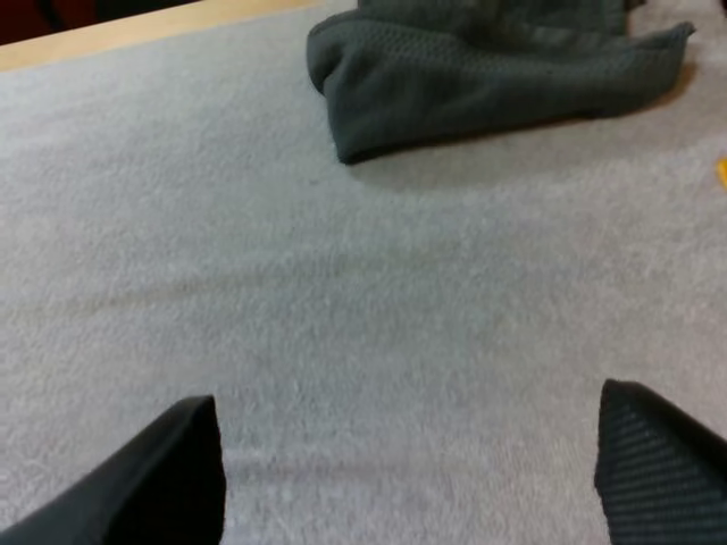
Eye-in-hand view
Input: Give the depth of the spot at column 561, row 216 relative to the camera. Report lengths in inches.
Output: It's roughly 16.6 in from the lens.
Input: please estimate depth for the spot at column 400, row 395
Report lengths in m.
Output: It's about 0.375 m away.
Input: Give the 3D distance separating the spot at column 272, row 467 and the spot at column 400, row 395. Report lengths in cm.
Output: Around 7.8 cm, point to point.
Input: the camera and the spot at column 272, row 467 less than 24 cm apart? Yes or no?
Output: no
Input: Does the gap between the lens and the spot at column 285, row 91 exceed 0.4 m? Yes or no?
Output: yes
